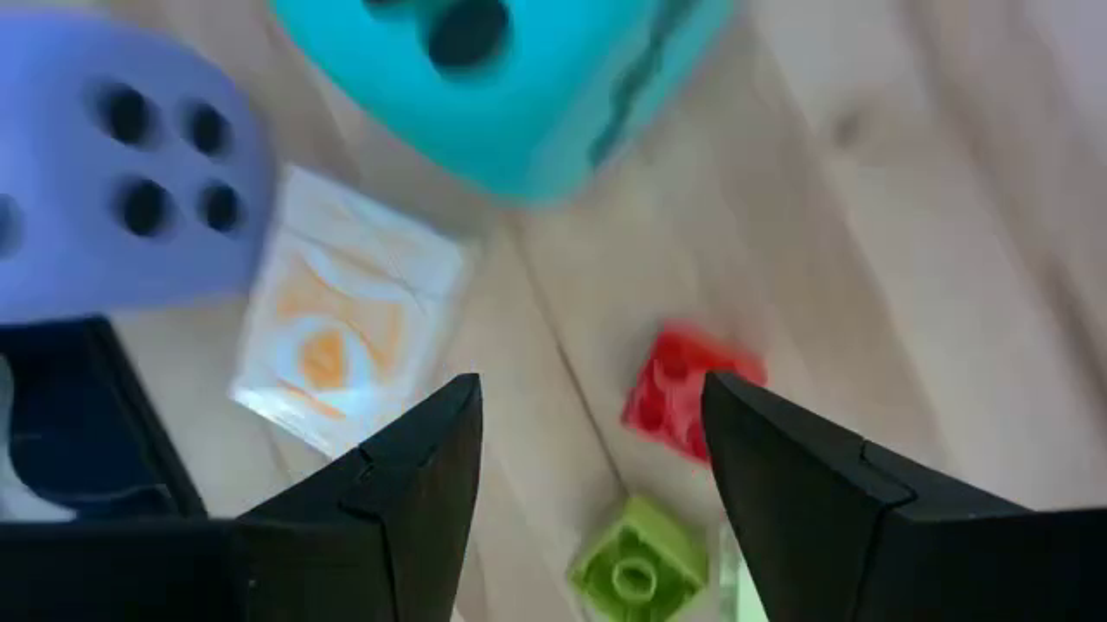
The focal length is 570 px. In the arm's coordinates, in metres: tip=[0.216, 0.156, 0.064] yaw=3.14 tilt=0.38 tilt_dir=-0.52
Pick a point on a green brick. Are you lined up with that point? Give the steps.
Green brick: at (640, 562)
Spot straight below the gripper: (655, 336)
Offset right in the picture ≈ 0.000 m
Offset up in the picture ≈ -0.066 m
Picture right, in the arm's axes = (cos(yaw), sin(yaw)) = (cos(3.14), sin(3.14)) = (-1.000, 0.002)
Picture up, in the arm's axes = (-sin(yaw), cos(yaw)) = (-0.002, -1.000)
Move = offset right × picture right + offset up × picture up = 0.000 × (-1.000, 0.002) + (-0.066) × (-0.002, -1.000) = (0.000, 0.066) m
Goal = tip + move = (0.216, 0.156) + (0.000, 0.066) = (0.216, 0.222) m
Length of the move = √(0.000² + 0.066²) = 0.066 m
Lined up (within 0.02 m)? 0.066 ≥ 0.02, so no
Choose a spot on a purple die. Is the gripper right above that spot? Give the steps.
Purple die: at (120, 165)
Spot straight below the gripper: (655, 336)
Offset right in the picture ≈ -0.137 m
Offset up in the picture ≈ 0.049 m
Picture right, in the arm's axes = (cos(yaw), sin(yaw)) = (cos(3.14), sin(3.14)) = (-1.000, 0.002)
Picture up, in the arm's axes = (-sin(yaw), cos(yaw)) = (-0.002, -1.000)
Move = offset right × picture right + offset up × picture up = -0.137 × (-1.000, 0.002) + 0.049 × (-0.002, -1.000) = (0.137, -0.049) m
Goal = tip + move = (0.216, 0.156) + (0.137, -0.049) = (0.353, 0.107) m
Length of the move = √(0.137² + (-0.049)²) = 0.145 m
Lined up (within 0.02 m)? 0.145 ≥ 0.02, so no
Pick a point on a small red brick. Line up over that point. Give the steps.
Small red brick: at (682, 389)
Spot straight below the gripper: (655, 336)
Offset right in the picture ≈ 0.009 m
Offset up in the picture ≈ -0.012 m
Picture right, in the arm's axes = (cos(yaw), sin(yaw)) = (cos(3.14), sin(3.14)) = (-1.000, 0.002)
Picture up, in the arm's axes = (-sin(yaw), cos(yaw)) = (-0.002, -1.000)
Move = offset right × picture right + offset up × picture up = 0.009 × (-1.000, 0.002) + (-0.012) × (-0.002, -1.000) = (-0.009, 0.012) m
Goal = tip + move = (0.216, 0.156) + (-0.009, 0.012) = (0.207, 0.168) m
Length of the move = √((-0.009)² + 0.012²) = 0.015 m
Lined up before the move (within 0.02 m)? 0.015 < 0.02, so yes
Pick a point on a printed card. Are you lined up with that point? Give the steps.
Printed card: at (346, 320)
Spot straight below the gripper: (655, 336)
Offset right in the picture ≈ -0.100 m
Offset up in the picture ≈ 0.001 m
Picture right, in the arm's axes = (cos(yaw), sin(yaw)) = (cos(3.14), sin(3.14)) = (-1.000, 0.002)
Picture up, in the arm's axes = (-sin(yaw), cos(yaw)) = (-0.002, -1.000)
Move = offset right × picture right + offset up × picture up = -0.100 × (-1.000, 0.002) + 0.001 × (-0.002, -1.000) = (0.100, -0.001) m
Goal = tip + move = (0.216, 0.156) + (0.100, -0.001) = (0.316, 0.155) m
Length of the move = √(0.100² + (-0.001)²) = 0.100 m
Lined up (within 0.02 m)? 0.100 ≥ 0.02, so no
